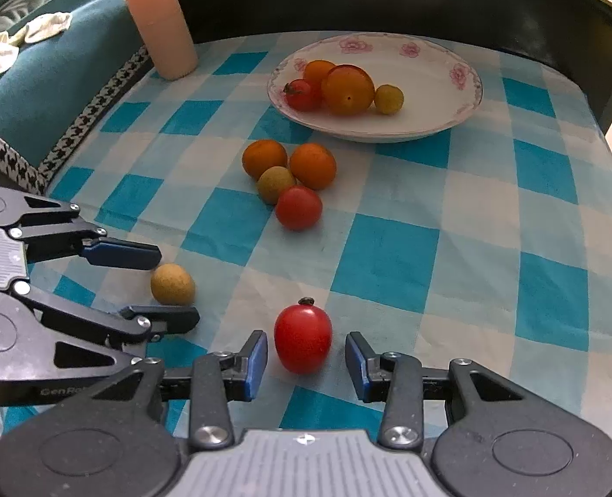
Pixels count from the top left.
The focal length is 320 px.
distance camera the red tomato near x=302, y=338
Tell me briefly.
134 millimeters from the camera.
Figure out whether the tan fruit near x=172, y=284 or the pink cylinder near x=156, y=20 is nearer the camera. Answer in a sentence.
I'd say the tan fruit.
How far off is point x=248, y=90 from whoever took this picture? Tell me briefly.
Approximately 314 millimeters.
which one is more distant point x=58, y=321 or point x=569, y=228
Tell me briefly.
Point x=569, y=228, by depth.
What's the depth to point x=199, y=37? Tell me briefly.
Looks like 413 millimeters.
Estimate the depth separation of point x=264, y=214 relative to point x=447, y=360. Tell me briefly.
71 millimeters farther.
